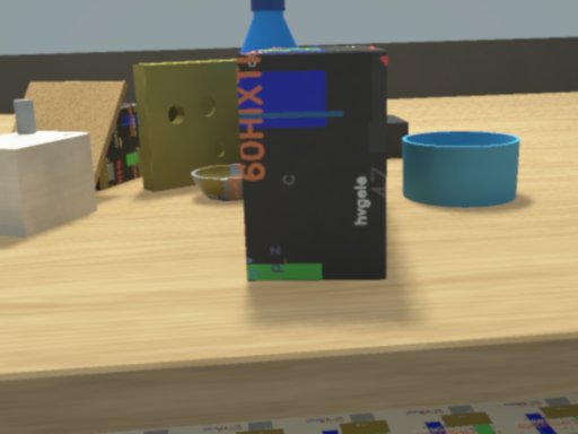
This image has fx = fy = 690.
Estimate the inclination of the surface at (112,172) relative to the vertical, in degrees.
about 0 deg
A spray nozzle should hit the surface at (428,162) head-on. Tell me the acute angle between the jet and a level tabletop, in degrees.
about 0 deg
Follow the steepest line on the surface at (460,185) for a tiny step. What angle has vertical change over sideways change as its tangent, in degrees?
about 89 deg
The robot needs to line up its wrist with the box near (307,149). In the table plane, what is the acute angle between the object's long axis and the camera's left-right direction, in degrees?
about 87 deg
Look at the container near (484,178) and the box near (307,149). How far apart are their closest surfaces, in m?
about 0.03 m
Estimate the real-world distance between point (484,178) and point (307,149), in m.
about 0.21 m
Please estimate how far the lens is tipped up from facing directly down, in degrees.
about 76 deg
